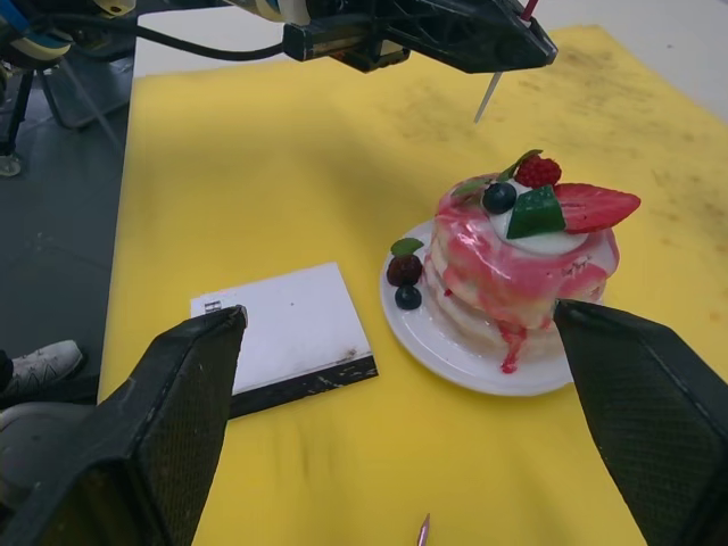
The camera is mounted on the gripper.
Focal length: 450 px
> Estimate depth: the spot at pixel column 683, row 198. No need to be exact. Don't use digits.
Thirty-two centimetres
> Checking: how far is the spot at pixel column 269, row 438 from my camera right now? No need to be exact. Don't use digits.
Twenty centimetres
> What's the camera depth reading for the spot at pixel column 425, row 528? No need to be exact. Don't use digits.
Eighteen centimetres
